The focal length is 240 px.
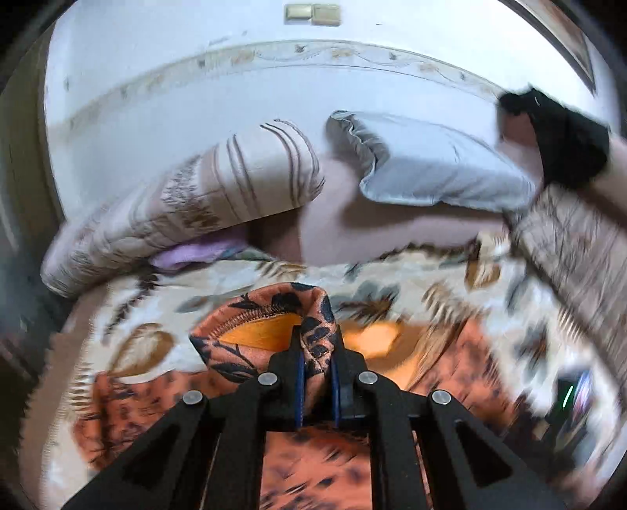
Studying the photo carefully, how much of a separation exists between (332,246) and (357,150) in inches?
10.14

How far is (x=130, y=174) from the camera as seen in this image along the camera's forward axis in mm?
623

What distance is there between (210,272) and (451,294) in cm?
49.9

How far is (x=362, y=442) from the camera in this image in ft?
0.745

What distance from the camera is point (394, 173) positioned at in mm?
423

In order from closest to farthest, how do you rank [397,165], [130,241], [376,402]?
1. [376,402]
2. [130,241]
3. [397,165]

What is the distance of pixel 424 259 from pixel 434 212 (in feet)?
0.404

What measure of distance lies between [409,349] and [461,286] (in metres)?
0.244

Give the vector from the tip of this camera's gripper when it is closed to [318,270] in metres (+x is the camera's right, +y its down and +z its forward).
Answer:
(0.013, -0.033, 0.365)

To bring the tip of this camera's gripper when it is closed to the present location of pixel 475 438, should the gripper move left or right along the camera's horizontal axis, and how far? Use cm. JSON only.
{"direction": "right", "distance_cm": 4.4}

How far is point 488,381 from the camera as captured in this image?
0.258 metres

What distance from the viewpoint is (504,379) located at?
0.865 feet

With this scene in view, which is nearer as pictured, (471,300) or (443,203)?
(471,300)

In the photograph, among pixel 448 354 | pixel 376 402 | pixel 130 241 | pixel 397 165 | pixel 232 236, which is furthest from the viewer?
pixel 232 236

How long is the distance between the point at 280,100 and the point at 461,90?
67.0 cm

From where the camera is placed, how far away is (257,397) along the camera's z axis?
0.066 meters

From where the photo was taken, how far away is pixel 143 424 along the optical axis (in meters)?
0.192

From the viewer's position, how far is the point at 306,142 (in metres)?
0.338

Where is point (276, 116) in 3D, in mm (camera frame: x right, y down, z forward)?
(-110, -465, 617)

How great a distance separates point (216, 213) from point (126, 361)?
0.984ft

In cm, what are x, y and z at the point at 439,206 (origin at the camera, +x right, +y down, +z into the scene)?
(31.6, -15.9, 52.5)

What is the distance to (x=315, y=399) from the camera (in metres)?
0.080

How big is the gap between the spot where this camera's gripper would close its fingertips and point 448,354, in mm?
291

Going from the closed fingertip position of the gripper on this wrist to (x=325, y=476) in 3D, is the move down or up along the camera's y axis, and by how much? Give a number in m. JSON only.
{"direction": "down", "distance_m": 0.195}

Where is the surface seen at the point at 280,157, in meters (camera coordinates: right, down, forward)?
(-0.048, -0.167, 0.328)

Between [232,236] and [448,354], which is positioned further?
[232,236]

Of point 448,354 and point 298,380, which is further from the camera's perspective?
point 448,354
